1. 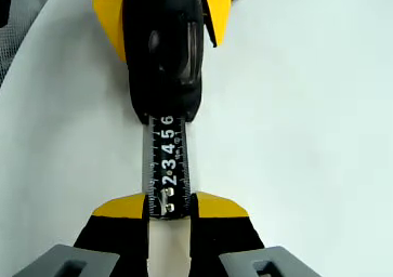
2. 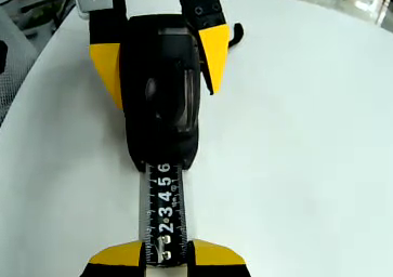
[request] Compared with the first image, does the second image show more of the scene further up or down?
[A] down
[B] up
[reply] [B] up
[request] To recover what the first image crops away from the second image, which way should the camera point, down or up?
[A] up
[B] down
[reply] [A] up
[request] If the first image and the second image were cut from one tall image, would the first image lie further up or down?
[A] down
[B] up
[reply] [A] down
